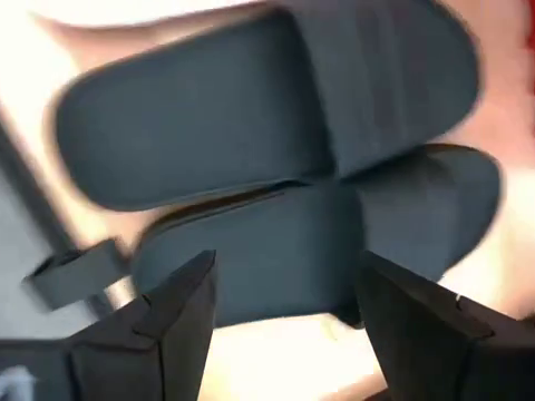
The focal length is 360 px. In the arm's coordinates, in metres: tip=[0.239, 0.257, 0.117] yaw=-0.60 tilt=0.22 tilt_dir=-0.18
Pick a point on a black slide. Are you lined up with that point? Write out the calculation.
Black slide: at (294, 96)
Going straight down, the gripper lands at: (235, 191)
Error right in the picture ≈ 0.031 m
Error up in the picture ≈ 0.050 m
Picture right, in the arm's axes = (cos(yaw), sin(yaw)) = (cos(-0.60), sin(-0.60)) = (0.825, -0.565)
Picture up, in the arm's axes = (-sin(yaw), cos(yaw)) = (0.565, 0.825)
Move = error right × picture right + error up × picture up = 0.031 × (0.825, -0.565) + 0.050 × (0.565, 0.825) = (0.054, 0.024) m
New position = tip + move = (0.239, 0.257) + (0.054, 0.024) = (0.293, 0.281) m
Distance to move = √(0.054² + 0.024²) = 0.059 m
Lined up (within 0.02 m)? 0.059 ≥ 0.02, so no
